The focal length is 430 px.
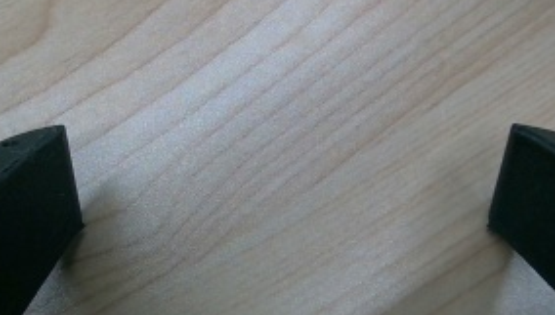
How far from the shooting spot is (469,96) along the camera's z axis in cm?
11.1

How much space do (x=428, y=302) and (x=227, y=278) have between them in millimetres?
43

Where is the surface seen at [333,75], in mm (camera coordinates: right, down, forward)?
(14, -21, 110)

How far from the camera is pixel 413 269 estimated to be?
0.308 ft

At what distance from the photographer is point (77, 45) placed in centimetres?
10.9

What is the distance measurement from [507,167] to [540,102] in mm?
40

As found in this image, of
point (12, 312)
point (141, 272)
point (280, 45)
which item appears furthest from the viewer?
point (280, 45)

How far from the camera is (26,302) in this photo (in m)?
0.07

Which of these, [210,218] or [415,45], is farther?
[415,45]

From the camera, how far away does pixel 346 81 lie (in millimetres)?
110

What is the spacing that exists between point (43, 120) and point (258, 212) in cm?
5.7

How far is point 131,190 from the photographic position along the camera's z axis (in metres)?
0.10

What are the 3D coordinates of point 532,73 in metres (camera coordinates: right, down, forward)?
(0.067, -0.022, 0.115)

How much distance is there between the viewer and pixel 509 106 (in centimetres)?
11.0

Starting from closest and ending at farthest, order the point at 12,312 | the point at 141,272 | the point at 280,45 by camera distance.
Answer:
the point at 12,312, the point at 141,272, the point at 280,45

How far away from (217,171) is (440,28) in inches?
2.86

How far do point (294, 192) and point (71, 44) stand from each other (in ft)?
0.23

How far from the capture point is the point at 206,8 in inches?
4.54

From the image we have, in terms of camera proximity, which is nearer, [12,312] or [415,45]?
[12,312]

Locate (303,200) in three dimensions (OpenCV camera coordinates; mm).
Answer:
(6, 10, 98)

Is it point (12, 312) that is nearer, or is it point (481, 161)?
point (12, 312)

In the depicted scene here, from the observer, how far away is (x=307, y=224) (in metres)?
0.10

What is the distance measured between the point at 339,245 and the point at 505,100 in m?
0.06
